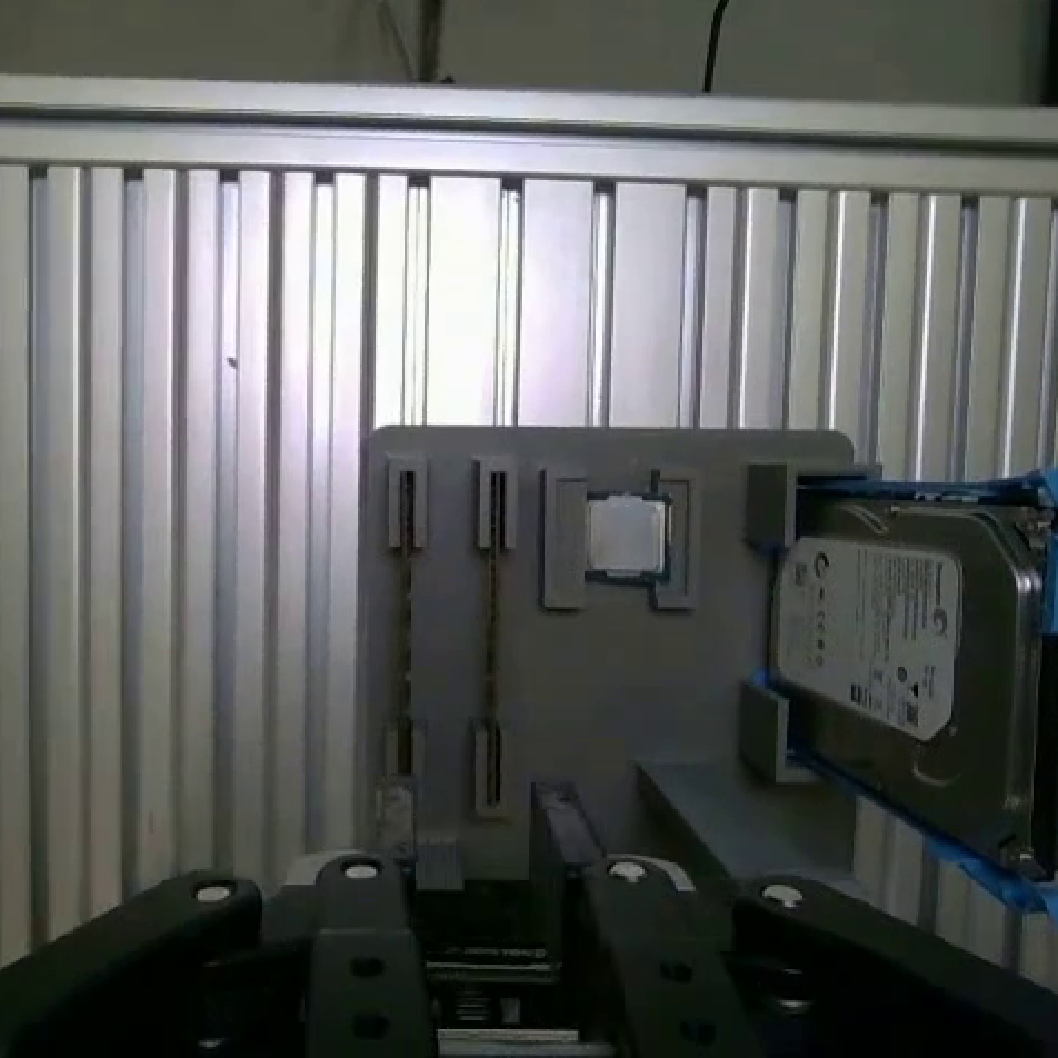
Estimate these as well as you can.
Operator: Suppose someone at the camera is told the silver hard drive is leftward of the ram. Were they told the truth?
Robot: no
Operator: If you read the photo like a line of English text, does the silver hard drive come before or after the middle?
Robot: after
